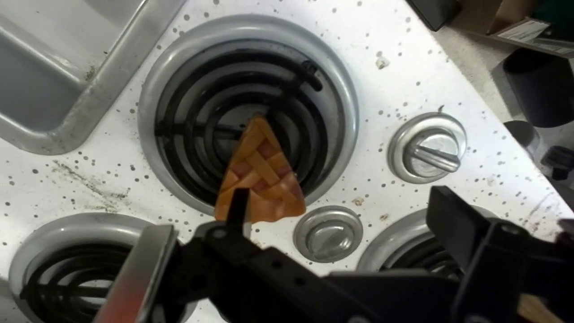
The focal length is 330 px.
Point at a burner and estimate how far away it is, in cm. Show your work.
Pixel: (248, 66)
Endpoints: (139, 124), (355, 100)
Span in the image = sqrt((355 - 139)^2 + (124 - 100)^2) = 217 px
Real span: about 12.9 cm
Depth = focal length * real span / span in the image = 330 * 12.9 / 217 = 19.6 cm
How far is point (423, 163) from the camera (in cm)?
22.4
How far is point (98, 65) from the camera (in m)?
0.25
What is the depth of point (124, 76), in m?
0.19
